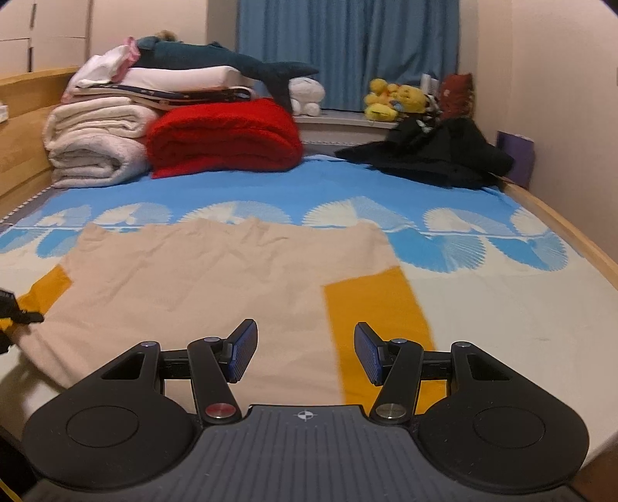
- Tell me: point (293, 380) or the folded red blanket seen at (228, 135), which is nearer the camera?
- Point (293, 380)
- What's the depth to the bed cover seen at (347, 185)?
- About 891mm
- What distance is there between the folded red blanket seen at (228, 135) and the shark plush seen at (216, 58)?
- About 423mm
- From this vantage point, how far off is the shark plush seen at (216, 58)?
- About 954mm
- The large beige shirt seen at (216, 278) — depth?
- About 356mm
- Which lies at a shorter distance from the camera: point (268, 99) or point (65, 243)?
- Point (65, 243)
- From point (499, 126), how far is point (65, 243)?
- About 2039mm
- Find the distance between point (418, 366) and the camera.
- About 77mm
